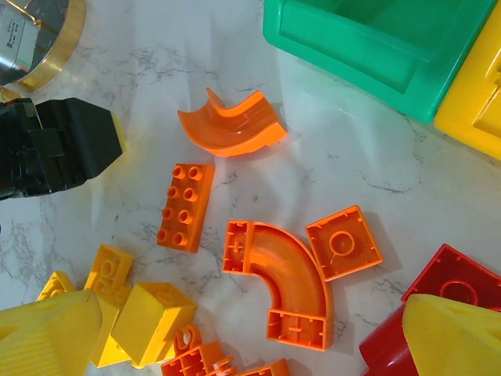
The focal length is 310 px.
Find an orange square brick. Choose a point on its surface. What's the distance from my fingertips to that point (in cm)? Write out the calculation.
Where the fingertips would meet: at (252, 309), depth ≈ 9.3 cm
Orange square brick: at (341, 240), depth ≈ 16.5 cm
Forward = object depth - fingertip depth = 16.5 - 9.3 = 7.2 cm
Right of the fingertips ≈ 4.8 cm
Down from the fingertips ≈ -0.9 cm
Distance = sqrt(forward^2 + right^2 + down^2) = sqrt(7.2^2 + 4.8^2 + (-0.9)^2) = 8.7 cm
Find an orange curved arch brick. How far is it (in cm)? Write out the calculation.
Position in the image: (240, 129)
Edge pixels: (194, 142), (267, 101)
Span in the image = sqrt((267 - 194)^2 + (142 - 101)^2) = 84 px
Physical span ≈ 5.9 cm
Distance = focal length * physical span / span in the image = 310 * 5.9 / 84 = 21.8 cm
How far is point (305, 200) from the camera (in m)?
0.191
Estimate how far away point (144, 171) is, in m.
0.267
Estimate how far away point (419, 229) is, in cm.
15.8
